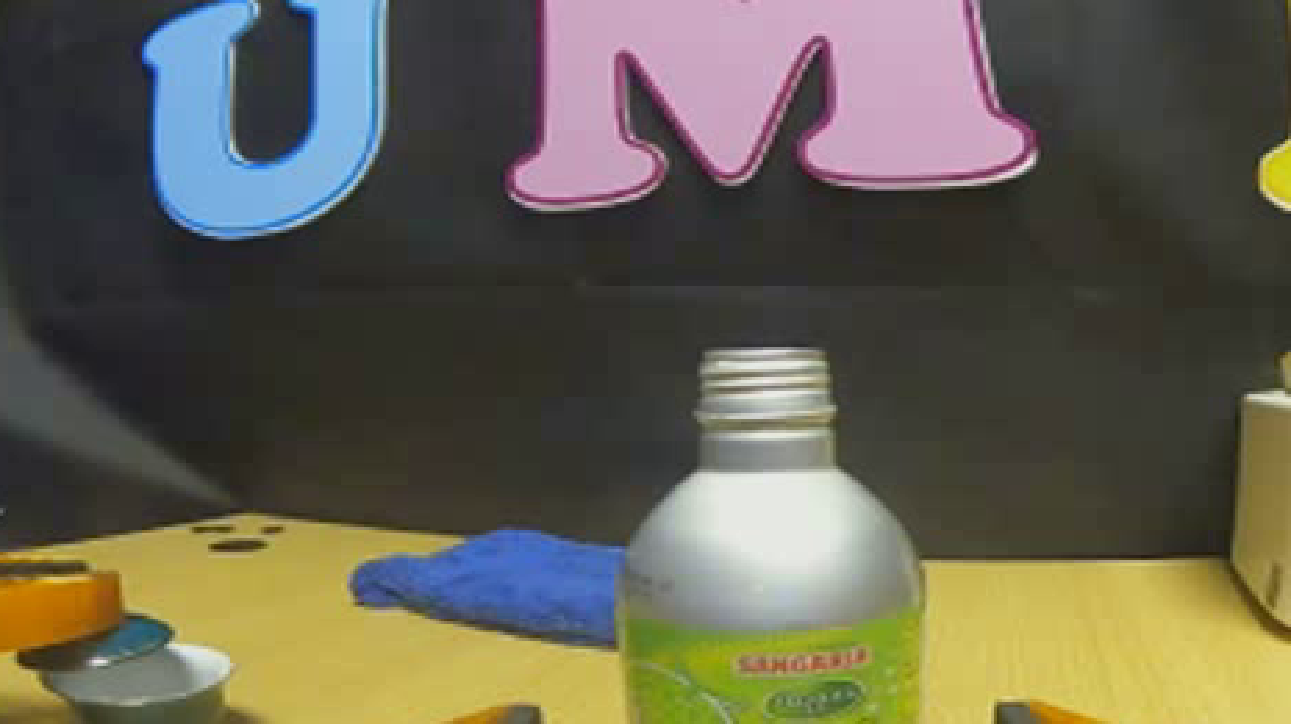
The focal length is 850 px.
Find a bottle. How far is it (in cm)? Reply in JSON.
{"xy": [770, 586], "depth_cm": 16.0}
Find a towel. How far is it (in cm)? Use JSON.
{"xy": [523, 586], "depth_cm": 48.9}
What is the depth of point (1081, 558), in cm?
59.6
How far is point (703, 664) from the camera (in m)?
0.162
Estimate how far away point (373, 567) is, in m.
0.527
